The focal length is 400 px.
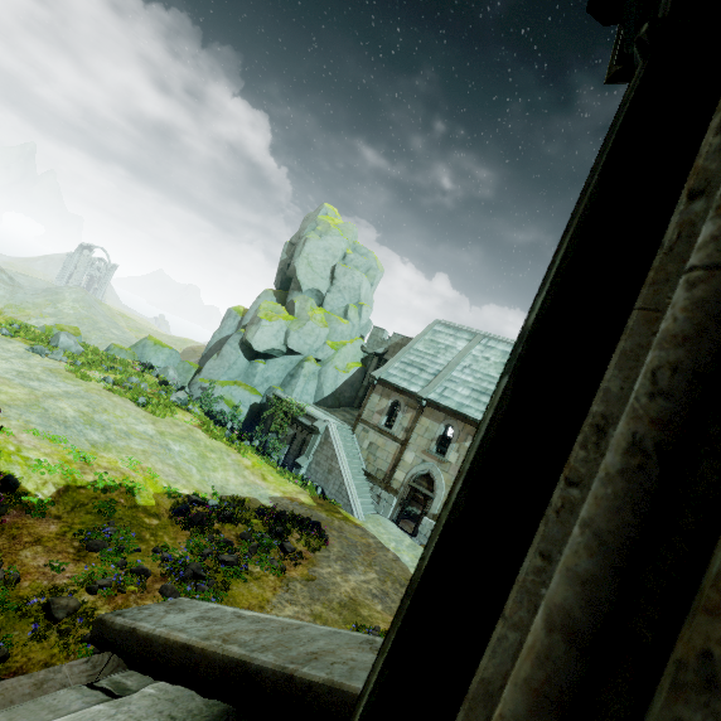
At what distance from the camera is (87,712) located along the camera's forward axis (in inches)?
68.4

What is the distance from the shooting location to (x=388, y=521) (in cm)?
2320

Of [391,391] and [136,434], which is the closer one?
[136,434]

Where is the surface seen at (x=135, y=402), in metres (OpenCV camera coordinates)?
(-11.30, 2.17, 20.69)

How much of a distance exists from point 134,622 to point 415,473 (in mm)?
22188

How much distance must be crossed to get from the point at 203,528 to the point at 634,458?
1557cm

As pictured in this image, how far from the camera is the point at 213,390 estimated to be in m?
28.6

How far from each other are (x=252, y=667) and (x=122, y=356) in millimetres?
31731

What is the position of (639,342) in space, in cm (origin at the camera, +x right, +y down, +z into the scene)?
(40, -3, 57)

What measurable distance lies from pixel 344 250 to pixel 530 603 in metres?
36.4

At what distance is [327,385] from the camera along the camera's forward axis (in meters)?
30.8

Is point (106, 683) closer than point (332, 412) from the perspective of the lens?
Yes

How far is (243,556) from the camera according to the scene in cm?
1326

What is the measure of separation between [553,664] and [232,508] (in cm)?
1739

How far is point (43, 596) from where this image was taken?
27.7 feet

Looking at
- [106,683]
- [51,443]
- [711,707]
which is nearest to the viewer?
[711,707]

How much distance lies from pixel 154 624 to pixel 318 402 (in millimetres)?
28487

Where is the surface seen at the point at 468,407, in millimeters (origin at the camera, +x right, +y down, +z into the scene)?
(6232, 2754, 22939)

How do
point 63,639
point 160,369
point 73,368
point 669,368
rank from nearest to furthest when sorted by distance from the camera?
point 669,368 → point 63,639 → point 73,368 → point 160,369

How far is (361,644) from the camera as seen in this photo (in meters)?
1.91

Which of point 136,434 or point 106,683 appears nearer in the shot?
point 106,683

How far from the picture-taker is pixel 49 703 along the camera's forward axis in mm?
1839

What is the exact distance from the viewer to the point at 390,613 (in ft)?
45.9
